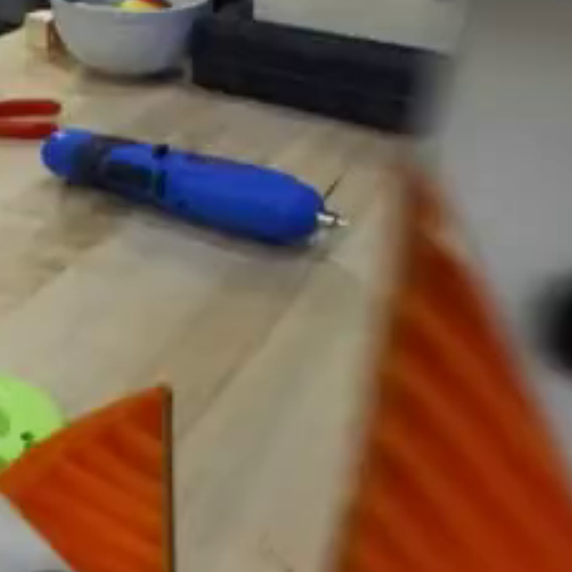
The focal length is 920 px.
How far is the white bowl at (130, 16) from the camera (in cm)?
83.4
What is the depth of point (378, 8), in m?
0.78
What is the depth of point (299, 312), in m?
0.54
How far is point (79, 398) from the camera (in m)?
0.47
